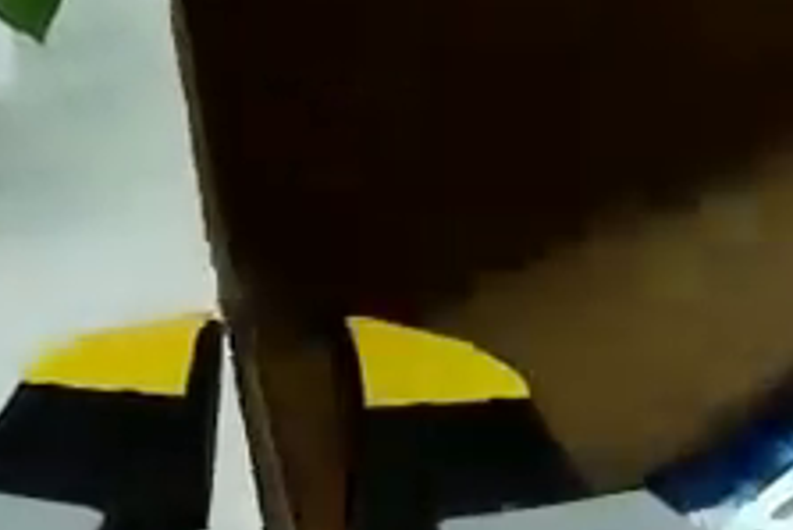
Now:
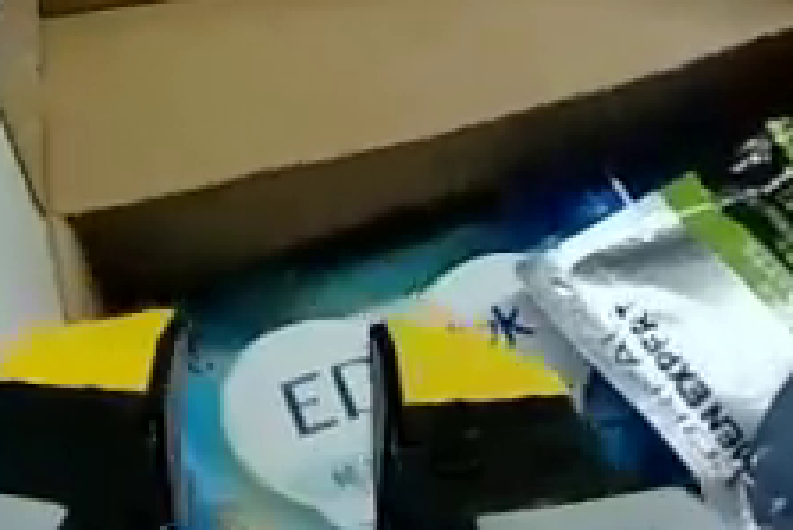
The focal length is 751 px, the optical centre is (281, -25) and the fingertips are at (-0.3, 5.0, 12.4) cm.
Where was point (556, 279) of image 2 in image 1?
[755, 529]
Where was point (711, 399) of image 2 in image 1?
out of view
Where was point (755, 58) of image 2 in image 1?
out of view
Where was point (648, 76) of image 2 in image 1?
out of view
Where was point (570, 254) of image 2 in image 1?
[768, 504]
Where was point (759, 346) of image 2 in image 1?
out of view
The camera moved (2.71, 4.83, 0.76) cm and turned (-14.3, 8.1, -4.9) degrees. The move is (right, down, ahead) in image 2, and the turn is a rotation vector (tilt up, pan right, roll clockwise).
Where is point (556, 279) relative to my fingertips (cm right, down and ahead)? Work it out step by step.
Same point in image 1: (755, 529)
Lens distortion: too large to triangulate
Depth by eye ≈ 19.2 cm
Right of the camera ≈ 7.9 cm
Down from the camera ≈ 8.7 cm
From the fingertips = (right, down, depth) − fingertips = (7.9, 8.7, 19.2) − (-0.3, 5.0, 12.4) = (8.2, 3.7, 6.8) cm
Would closing now pinch that exact spot? no
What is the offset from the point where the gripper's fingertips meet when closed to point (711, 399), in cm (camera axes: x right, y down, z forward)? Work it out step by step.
Same point in image 1: out of view, so can't triangulate
Depth by eye ≈ 15.2 cm
Right of the camera ≈ 11.4 cm
Down from the camera ≈ 11.3 cm
From the fingertips = (right, down, depth) − fingertips = (11.4, 11.3, 15.2) − (-0.3, 5.0, 12.4) = (11.7, 6.3, 2.8) cm
Would closing now pinch that exact spot? no
